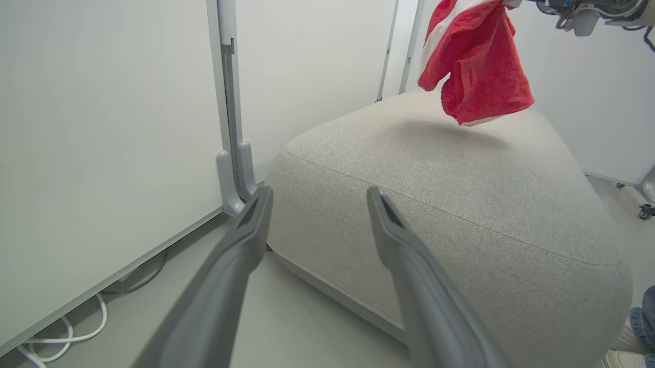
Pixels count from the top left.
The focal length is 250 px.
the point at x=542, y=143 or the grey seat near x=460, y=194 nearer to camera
grey seat near x=460, y=194
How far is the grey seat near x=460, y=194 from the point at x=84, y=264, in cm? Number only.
64
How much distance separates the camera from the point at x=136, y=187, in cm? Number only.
48
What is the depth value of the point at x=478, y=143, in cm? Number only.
46
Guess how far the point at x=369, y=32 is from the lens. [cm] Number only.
111
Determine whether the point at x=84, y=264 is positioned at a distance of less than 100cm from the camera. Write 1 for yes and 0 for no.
1
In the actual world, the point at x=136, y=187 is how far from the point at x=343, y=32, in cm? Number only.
85
